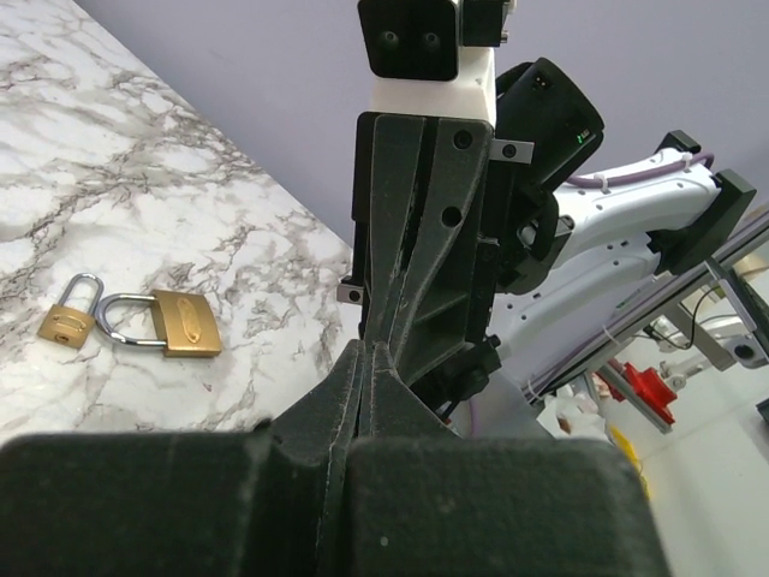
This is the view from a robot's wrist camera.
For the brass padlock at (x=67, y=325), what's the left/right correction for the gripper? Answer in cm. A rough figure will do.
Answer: left by 23 centimeters
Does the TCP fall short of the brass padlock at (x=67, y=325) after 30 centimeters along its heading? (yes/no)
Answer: no
